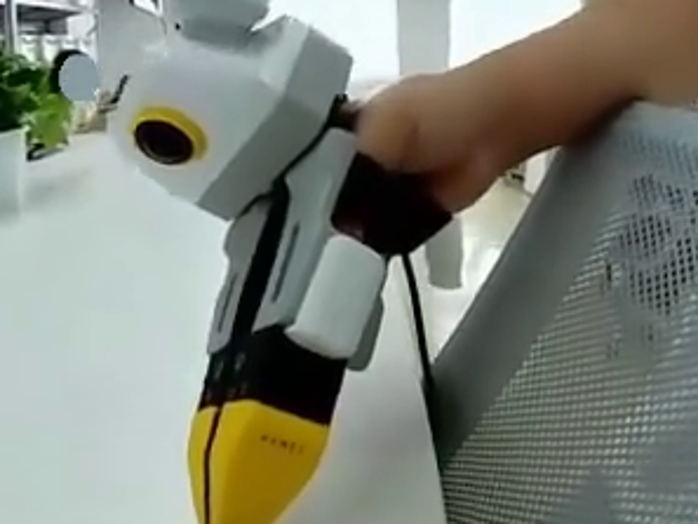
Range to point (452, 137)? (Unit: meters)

It's roughly 0.202 m from the lens.

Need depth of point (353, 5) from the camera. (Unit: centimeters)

About 529.6 cm.

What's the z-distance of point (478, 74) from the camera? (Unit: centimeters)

Point (478, 74) sits about 20.8 cm away.

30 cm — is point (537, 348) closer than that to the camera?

yep

